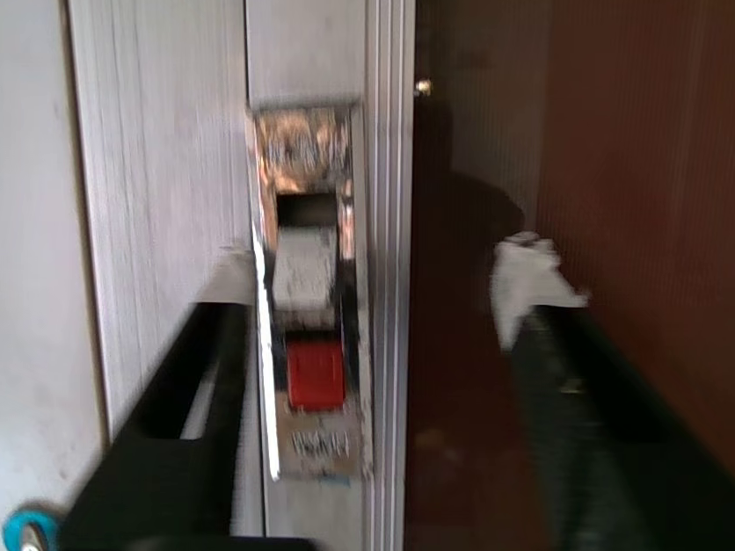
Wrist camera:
1. How much distance separates the camera from the spot at pixel column 32, row 264? Report lengths in cm. Format: JSON
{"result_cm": 34.9}
2. What depth would a depth sensor at the camera report for the spot at pixel column 47, row 71? Report lengths in cm. Format: JSON
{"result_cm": 33.1}
3. Which is at a greater distance from the camera, the spot at pixel column 228, row 185 or the spot at pixel column 40, row 509? Format: JSON
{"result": "spot at pixel column 40, row 509"}
4. Report the depth value at the spot at pixel column 1, row 456. Report lengths in cm. Format: JSON
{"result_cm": 37.2}
